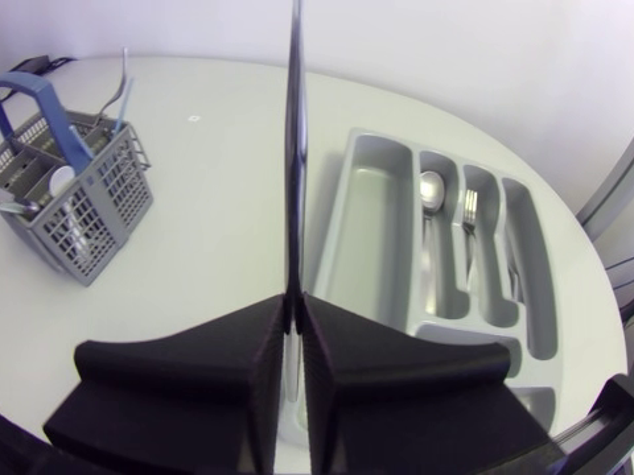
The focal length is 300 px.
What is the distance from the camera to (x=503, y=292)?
290mm

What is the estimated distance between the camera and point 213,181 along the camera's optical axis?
37.0 cm

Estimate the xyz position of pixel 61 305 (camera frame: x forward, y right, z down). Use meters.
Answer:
(0.238, -0.282, 0.081)

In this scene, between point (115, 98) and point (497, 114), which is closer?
point (115, 98)

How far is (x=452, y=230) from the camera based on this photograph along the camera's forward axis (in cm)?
33.5

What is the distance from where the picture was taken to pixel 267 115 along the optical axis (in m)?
0.471

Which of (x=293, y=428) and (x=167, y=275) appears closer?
(x=293, y=428)

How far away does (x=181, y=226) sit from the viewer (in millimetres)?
323

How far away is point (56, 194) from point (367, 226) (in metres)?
0.328

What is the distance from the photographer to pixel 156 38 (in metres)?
0.595

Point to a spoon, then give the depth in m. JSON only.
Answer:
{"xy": [429, 191], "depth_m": 0.372}

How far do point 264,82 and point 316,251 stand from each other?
411 mm

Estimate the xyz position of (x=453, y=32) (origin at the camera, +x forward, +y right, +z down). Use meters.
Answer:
(0.450, 0.282, -0.402)

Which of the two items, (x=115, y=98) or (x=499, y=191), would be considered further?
(x=499, y=191)

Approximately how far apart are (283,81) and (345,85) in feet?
0.430

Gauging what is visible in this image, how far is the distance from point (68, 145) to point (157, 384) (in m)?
0.246

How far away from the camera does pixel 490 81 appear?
503 mm

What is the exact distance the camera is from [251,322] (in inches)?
2.68
